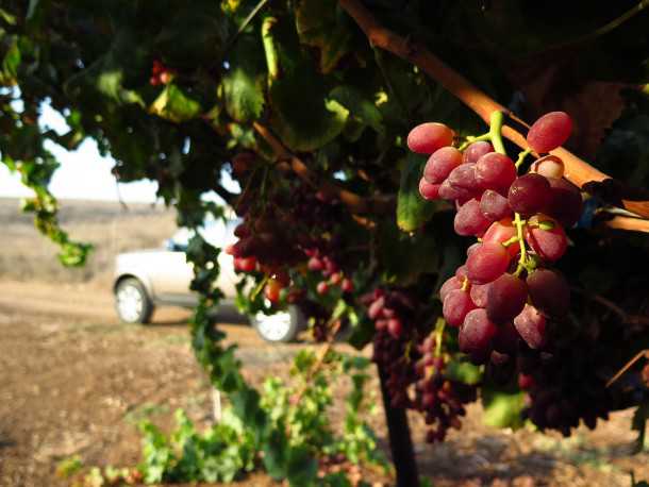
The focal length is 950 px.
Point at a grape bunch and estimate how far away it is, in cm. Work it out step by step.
Position in the image: (503, 235)
Edges: (495, 144), (512, 352)
Span in pixels = sqrt((512 - 495)^2 + (352 - 144)^2) = 209 px
Real span: about 11.6 cm
Distance = focal length * real span / span in pixels = 950 * 11.6 / 209 = 52.7 cm
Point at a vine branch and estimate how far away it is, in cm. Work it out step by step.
Position in the image: (325, 185)
Edges: (252, 124), (383, 213)
Span in pixels = sqrt((383 - 252)^2 + (213 - 124)^2) = 158 px
Real span: about 16.2 cm
Distance = focal length * real span / span in pixels = 950 * 16.2 / 158 = 97.4 cm
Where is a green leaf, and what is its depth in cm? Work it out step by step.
Position in the image: (298, 94)
Edges: (268, 18), (319, 147)
Span in pixels = sqrt((319 - 268)^2 + (147 - 18)^2) = 139 px
Real span: about 11.5 cm
Distance = focal length * real span / span in pixels = 950 * 11.5 / 139 = 78.6 cm
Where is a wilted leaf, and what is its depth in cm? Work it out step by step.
Position in the image: (245, 80)
Edges: (242, 120), (248, 36)
Span in pixels = sqrt((248 - 242)^2 + (120 - 36)^2) = 84 px
Real span: about 7.0 cm
Distance = focal length * real span / span in pixels = 950 * 7.0 / 84 = 79.2 cm
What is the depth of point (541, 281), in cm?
51.0
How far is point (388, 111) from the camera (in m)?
0.763
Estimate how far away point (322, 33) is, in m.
0.736
